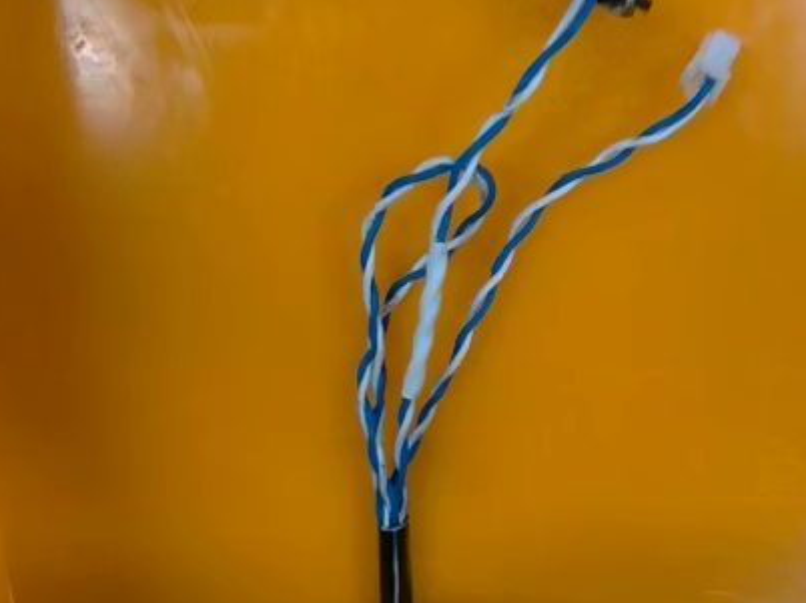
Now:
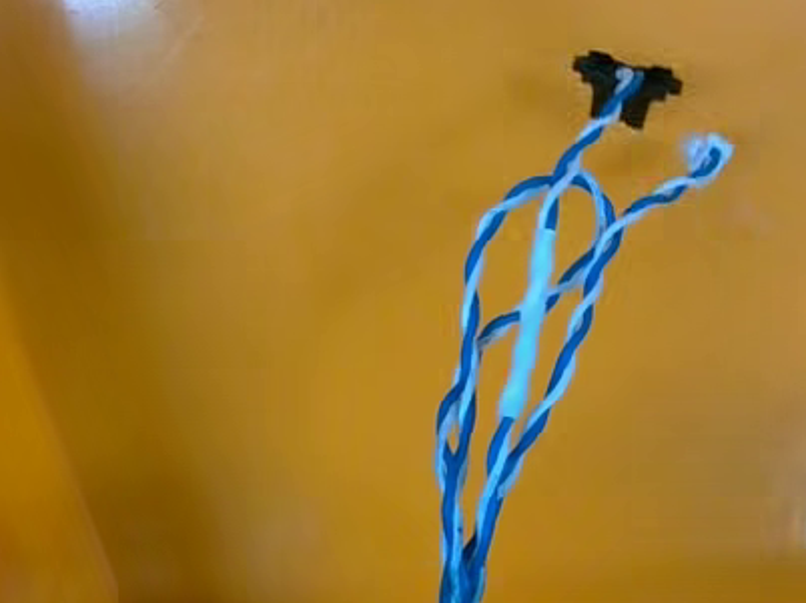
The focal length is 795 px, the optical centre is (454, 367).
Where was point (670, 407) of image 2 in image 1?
out of view
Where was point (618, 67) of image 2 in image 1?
moved
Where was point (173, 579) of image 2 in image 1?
out of view
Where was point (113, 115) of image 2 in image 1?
[145, 305]
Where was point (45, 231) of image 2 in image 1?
[41, 425]
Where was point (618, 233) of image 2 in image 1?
moved
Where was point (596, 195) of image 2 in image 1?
moved
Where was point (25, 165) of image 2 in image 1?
[29, 350]
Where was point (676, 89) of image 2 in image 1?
moved
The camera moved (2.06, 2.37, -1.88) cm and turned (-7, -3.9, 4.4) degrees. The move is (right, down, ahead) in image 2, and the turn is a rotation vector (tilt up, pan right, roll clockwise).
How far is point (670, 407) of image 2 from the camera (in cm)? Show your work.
Match in image 1: out of view, so can't triangulate
Estimated depth ≈ 15.7 cm
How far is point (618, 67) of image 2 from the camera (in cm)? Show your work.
Match in image 1: it moved, so can't triangulate
Estimated depth ≈ 13.2 cm
